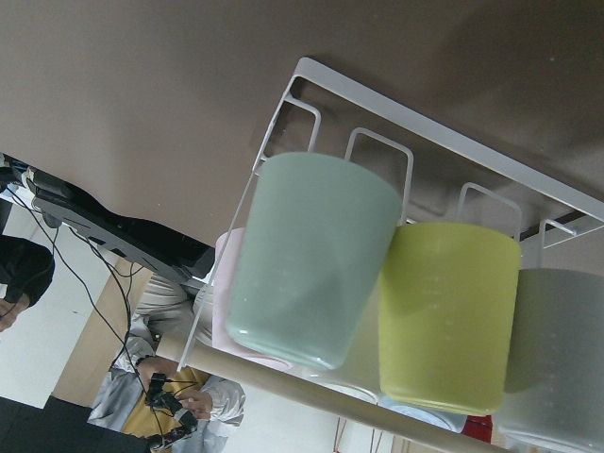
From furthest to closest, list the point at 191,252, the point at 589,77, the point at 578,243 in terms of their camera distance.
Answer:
the point at 191,252 > the point at 578,243 > the point at 589,77

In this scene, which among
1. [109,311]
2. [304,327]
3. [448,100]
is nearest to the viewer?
[304,327]

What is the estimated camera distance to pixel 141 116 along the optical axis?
0.367 m

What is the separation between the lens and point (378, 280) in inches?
9.27

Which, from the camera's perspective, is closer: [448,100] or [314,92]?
[448,100]

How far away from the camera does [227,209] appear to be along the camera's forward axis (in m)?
0.487

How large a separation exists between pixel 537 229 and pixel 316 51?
21.9 centimetres

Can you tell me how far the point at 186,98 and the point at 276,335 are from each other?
0.214 metres

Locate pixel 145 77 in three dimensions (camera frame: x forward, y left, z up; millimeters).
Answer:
(319, 114, 110)

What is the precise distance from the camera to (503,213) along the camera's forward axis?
1.090 ft

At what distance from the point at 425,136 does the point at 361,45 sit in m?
0.065

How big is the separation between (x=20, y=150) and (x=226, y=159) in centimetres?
29.5

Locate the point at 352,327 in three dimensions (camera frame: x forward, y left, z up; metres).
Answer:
(0.199, -0.023, -0.044)

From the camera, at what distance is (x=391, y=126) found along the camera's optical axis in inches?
11.17

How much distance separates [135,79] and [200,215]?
8.81 inches

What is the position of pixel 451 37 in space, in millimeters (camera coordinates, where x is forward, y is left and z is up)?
(215, -73, 94)

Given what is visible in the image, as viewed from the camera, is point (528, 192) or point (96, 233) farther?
point (96, 233)

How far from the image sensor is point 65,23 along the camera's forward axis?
0.957 feet

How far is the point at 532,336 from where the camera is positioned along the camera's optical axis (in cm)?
22.6

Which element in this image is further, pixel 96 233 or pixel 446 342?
pixel 96 233

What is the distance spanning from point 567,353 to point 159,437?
4.020 ft

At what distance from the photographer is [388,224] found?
208 millimetres

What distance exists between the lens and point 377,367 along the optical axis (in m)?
0.272
